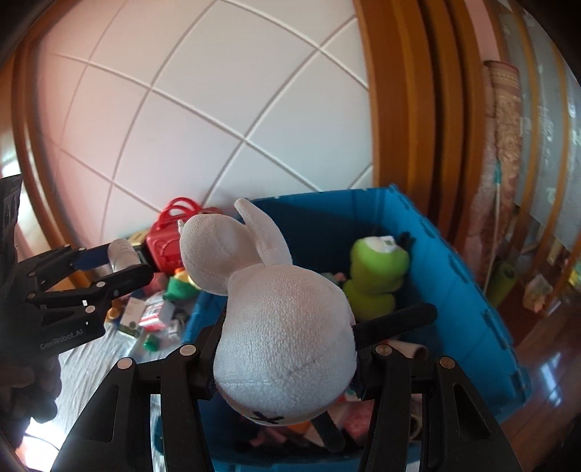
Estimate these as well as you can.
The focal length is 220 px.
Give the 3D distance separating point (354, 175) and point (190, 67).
714 millimeters
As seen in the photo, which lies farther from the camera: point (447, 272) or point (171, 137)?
Point (171, 137)
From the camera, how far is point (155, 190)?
744 millimeters
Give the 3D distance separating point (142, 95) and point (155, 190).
382 millimeters
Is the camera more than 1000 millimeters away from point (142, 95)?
Nope
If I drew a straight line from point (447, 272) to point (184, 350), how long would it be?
370 millimeters
